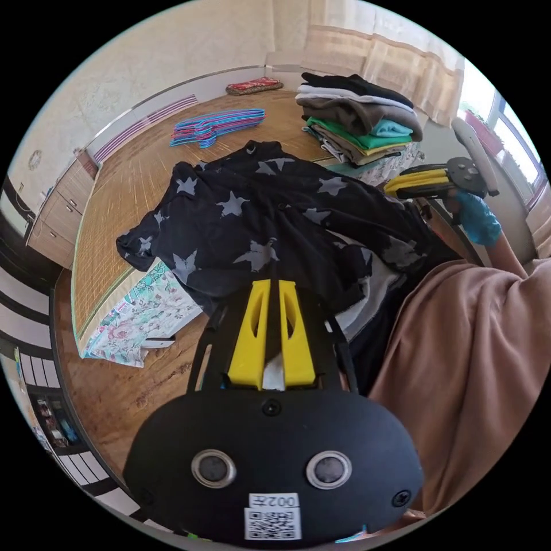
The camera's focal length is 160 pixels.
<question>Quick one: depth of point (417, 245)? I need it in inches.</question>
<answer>11.5 in.</answer>
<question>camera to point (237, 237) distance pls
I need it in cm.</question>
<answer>45.0 cm.</answer>
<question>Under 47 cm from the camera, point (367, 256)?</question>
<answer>Yes.</answer>
